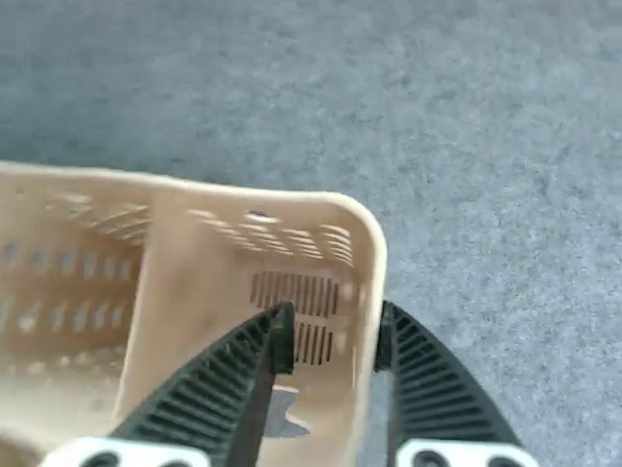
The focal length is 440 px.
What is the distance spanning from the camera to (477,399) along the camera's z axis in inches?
3.52

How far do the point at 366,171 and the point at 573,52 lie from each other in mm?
173

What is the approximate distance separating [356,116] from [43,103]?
22.3 cm

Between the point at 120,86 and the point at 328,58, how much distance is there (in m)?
0.15

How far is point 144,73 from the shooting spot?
315 mm

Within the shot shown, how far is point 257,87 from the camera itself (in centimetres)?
31.1

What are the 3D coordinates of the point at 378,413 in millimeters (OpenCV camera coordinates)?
(33, 108, 264)

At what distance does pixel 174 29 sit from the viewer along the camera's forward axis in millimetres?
322

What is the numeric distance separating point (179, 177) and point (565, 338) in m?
0.27

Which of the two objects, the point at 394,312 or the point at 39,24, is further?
the point at 39,24

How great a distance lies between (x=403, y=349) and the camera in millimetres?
107

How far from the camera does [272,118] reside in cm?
30.6

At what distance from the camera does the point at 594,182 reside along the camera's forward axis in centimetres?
29.2

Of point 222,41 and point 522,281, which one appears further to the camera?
point 222,41

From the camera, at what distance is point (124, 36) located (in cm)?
32.2

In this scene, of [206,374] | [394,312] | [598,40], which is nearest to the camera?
[206,374]

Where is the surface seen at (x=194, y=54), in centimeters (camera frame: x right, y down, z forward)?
(-9.2, -12.9, 31.7)

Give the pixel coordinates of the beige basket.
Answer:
(195, 253)
